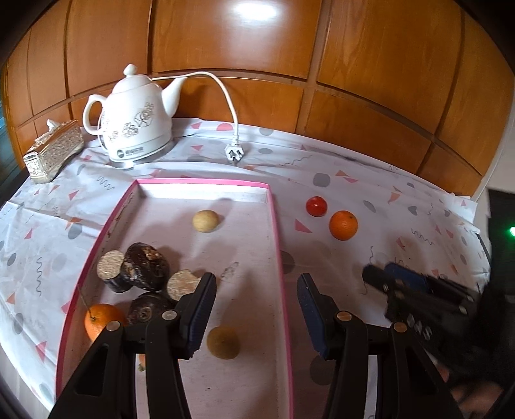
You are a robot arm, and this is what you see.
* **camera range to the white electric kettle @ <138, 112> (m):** 0.258
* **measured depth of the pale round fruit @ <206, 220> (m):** 0.210
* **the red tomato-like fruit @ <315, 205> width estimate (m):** 0.031
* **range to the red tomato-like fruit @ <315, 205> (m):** 0.266
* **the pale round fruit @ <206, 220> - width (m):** 0.029
